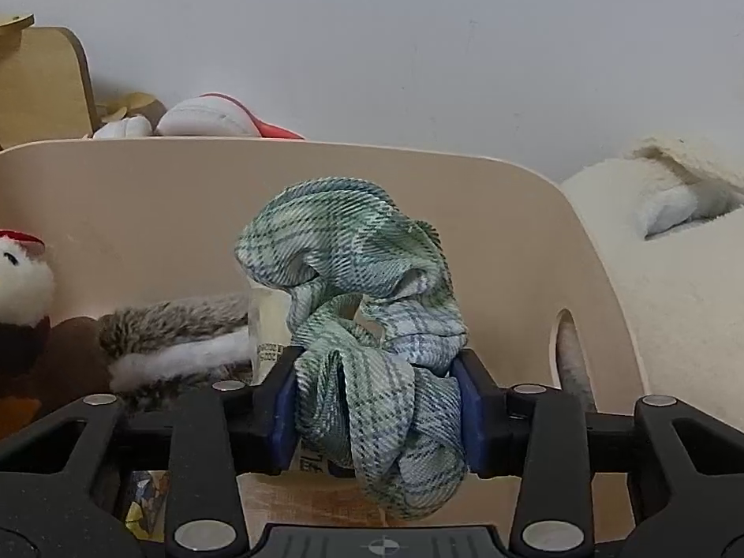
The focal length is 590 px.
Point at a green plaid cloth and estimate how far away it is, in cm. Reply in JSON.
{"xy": [378, 399], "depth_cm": 11.7}
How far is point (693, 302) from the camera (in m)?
0.20
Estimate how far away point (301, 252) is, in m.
0.14
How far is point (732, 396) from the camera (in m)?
0.17
